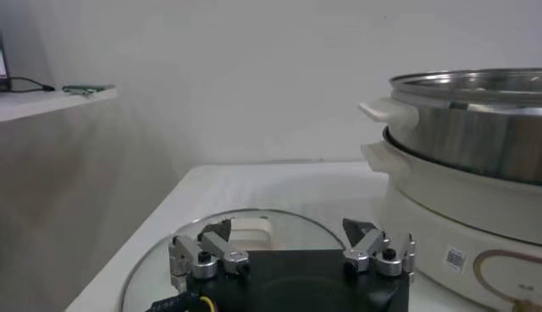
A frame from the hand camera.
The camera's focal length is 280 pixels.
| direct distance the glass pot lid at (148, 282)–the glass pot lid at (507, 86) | 0.571 m |
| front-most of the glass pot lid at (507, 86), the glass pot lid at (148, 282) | The glass pot lid at (148, 282) |
